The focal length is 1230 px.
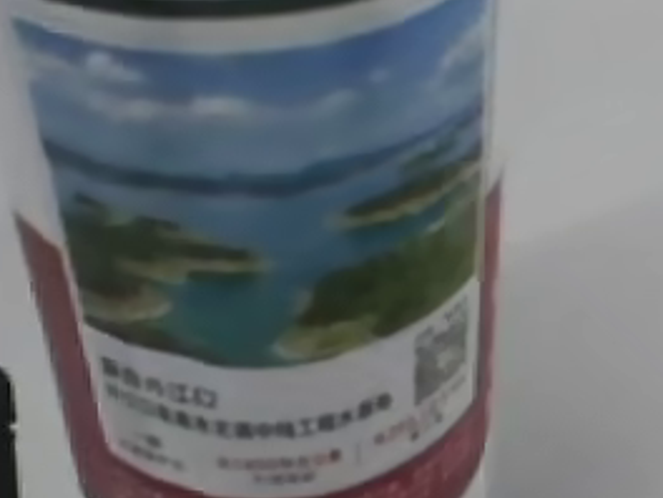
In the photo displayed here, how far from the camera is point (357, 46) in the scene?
0.112m

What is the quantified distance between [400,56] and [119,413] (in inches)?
2.41

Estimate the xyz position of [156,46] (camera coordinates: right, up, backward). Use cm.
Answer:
(-1.6, 1.8, -11.0)

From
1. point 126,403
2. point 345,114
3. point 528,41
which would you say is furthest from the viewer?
point 528,41

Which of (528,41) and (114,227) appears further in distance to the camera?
(528,41)

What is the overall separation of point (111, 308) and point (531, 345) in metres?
0.123

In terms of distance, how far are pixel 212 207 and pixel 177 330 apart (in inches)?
0.76

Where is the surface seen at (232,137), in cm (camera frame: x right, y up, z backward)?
(-0.9, 1.1, -11.6)

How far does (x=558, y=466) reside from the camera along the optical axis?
22.1 cm

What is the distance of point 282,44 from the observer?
0.110 metres

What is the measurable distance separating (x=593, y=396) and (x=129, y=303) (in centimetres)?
12.2

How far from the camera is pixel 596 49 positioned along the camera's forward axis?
315 millimetres

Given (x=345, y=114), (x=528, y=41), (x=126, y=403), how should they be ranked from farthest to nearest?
1. (x=528, y=41)
2. (x=126, y=403)
3. (x=345, y=114)

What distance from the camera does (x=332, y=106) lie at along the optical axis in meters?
0.115

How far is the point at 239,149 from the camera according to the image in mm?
117

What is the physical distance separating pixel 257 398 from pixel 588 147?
0.165 metres

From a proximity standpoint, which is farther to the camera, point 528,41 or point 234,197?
point 528,41

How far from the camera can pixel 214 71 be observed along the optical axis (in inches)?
4.39

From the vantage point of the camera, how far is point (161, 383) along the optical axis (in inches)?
5.61

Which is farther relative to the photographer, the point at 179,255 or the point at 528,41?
the point at 528,41

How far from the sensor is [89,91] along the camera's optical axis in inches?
4.58

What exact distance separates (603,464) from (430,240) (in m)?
0.103

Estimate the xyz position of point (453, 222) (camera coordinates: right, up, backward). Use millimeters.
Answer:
(13, 3, -135)
